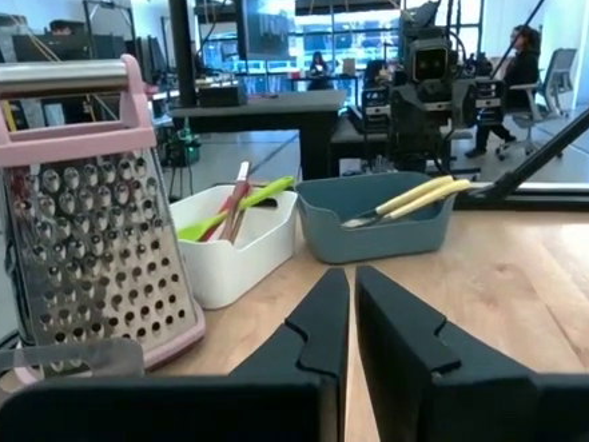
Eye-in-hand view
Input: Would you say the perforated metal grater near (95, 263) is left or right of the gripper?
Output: left
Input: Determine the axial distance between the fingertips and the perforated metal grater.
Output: 19 centimetres
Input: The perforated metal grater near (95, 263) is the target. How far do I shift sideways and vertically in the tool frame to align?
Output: left: 17 centimetres, down: 10 centimetres
